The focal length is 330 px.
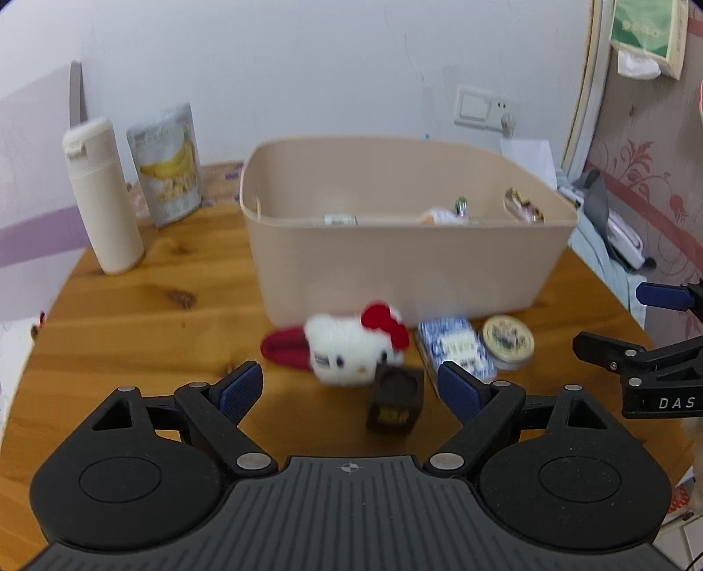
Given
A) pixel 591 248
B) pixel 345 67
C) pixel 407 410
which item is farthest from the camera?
pixel 345 67

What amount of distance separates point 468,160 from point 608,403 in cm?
32.5

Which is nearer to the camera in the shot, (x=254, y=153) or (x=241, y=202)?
(x=241, y=202)

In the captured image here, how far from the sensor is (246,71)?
483 millimetres

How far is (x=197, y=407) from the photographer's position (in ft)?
0.265

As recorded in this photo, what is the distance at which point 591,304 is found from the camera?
33.0 centimetres

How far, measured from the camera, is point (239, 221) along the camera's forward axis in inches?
16.38

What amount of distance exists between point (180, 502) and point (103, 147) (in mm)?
343

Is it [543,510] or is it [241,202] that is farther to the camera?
[241,202]

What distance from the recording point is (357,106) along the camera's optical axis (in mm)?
575

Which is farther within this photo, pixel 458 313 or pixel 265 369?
pixel 458 313

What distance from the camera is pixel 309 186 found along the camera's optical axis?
36.8cm

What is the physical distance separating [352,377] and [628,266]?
0.640 metres

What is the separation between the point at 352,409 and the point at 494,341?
13.0cm

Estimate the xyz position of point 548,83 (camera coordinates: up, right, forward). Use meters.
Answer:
(0.509, 0.494, 0.585)

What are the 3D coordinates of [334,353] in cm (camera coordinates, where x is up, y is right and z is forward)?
(-4.4, -1.1, 21.6)

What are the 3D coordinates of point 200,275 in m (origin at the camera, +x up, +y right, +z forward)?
(0.013, -0.162, 0.328)

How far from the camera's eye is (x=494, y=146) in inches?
26.99

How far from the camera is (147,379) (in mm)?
226

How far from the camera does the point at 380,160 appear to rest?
1.199 ft

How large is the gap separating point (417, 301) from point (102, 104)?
0.676 metres

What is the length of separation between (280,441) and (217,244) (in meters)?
0.259

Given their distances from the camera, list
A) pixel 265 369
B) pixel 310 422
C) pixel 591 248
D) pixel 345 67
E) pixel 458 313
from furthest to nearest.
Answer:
1. pixel 345 67
2. pixel 591 248
3. pixel 458 313
4. pixel 265 369
5. pixel 310 422
